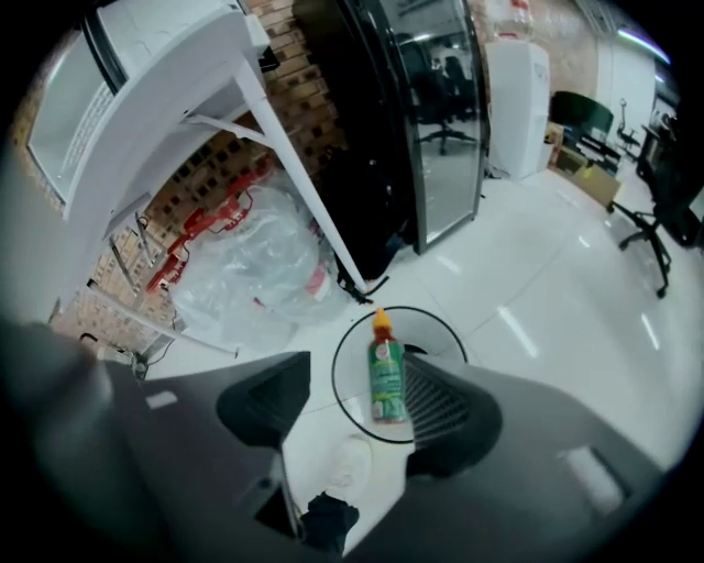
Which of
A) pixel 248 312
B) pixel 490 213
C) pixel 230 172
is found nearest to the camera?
pixel 248 312

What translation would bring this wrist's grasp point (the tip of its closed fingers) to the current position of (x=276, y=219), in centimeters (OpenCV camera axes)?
(-16.1, -17.6, 22.4)

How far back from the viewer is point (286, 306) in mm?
452

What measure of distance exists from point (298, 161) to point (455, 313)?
611 millimetres

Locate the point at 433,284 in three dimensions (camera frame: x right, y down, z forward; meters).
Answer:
(0.297, 0.031, 0.585)

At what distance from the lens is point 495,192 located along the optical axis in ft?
2.368

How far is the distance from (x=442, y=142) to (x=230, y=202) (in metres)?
0.574

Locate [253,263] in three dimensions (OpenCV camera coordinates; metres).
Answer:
(-0.224, -0.028, 0.336)

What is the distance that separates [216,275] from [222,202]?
7.71 inches

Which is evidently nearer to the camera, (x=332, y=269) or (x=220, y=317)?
(x=220, y=317)

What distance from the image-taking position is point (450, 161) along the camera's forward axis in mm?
410

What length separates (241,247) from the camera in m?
0.308

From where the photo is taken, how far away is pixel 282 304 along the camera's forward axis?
43.5cm

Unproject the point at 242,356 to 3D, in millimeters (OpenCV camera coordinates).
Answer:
(-549, 398, 678)

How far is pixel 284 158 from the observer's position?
0.842ft

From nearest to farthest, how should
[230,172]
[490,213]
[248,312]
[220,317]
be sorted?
1. [220,317]
2. [248,312]
3. [230,172]
4. [490,213]

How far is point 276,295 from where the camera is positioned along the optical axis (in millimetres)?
405

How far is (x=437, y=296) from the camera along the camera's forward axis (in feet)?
1.830

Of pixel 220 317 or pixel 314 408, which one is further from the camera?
pixel 314 408

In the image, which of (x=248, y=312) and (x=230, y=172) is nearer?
(x=248, y=312)

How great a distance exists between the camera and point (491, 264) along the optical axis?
542 mm

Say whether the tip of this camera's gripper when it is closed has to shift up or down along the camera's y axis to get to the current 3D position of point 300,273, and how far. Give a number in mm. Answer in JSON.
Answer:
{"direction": "up", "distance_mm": 60}

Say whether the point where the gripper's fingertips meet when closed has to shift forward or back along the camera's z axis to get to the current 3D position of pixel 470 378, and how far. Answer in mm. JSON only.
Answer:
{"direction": "back", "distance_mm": 56}

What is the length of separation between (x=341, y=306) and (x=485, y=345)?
51.4 centimetres

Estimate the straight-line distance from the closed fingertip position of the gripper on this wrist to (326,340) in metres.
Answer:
0.541

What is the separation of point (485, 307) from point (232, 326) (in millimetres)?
812

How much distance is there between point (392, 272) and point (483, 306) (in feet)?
1.196
